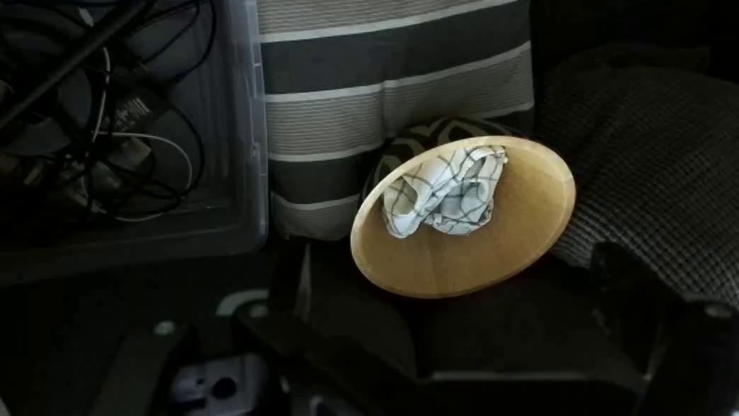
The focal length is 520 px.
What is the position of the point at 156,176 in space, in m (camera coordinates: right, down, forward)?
(-0.322, -0.048, 0.777)

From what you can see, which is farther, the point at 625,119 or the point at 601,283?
the point at 625,119

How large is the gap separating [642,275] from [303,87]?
58.4 centimetres

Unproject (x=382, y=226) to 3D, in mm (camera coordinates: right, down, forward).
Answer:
(17, 26, 728)

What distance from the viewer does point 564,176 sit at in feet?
2.239

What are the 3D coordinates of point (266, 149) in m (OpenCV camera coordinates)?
(-0.140, -0.079, 0.701)

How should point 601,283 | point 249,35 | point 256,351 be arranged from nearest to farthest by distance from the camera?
1. point 256,351
2. point 601,283
3. point 249,35

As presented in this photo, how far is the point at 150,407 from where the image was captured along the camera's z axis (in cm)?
8.4

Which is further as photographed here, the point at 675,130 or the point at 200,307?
the point at 675,130

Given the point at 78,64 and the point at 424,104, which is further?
the point at 424,104

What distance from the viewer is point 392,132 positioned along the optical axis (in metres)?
0.732

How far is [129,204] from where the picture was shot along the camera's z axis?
77.9 centimetres

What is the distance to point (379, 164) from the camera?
27.11 inches

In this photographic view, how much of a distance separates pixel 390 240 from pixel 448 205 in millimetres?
97

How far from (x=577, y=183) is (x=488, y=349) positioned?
26.9cm

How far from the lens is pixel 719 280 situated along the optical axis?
25.15 inches

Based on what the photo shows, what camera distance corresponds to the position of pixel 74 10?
2.210ft

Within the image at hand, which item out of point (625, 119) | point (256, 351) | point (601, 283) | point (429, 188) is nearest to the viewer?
point (256, 351)

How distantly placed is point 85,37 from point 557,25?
0.721 m

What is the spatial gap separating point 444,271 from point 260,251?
275 mm

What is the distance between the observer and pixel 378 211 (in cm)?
70.8

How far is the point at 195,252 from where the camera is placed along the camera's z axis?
28.46 inches

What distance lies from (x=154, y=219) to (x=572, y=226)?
61.8cm
